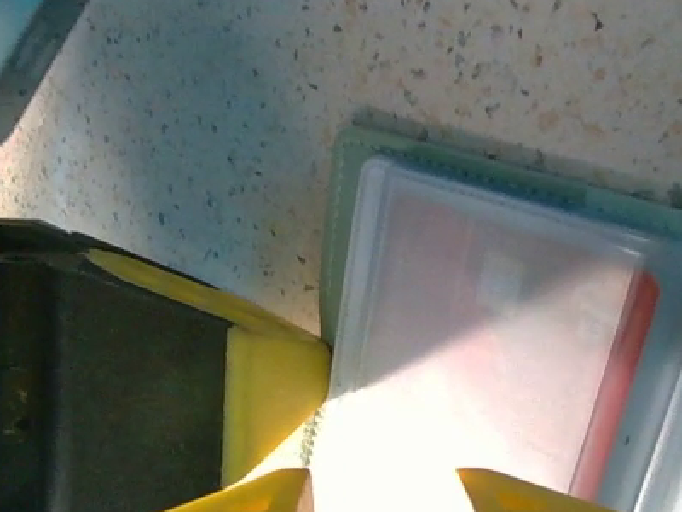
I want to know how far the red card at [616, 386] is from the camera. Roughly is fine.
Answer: 0.11m
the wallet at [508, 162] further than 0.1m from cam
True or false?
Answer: true
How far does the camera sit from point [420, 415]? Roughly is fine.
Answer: 0.14m
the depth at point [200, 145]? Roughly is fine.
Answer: 0.20m
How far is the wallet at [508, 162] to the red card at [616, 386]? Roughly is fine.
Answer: 0.05m
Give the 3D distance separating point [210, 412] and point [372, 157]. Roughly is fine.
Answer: 0.06m
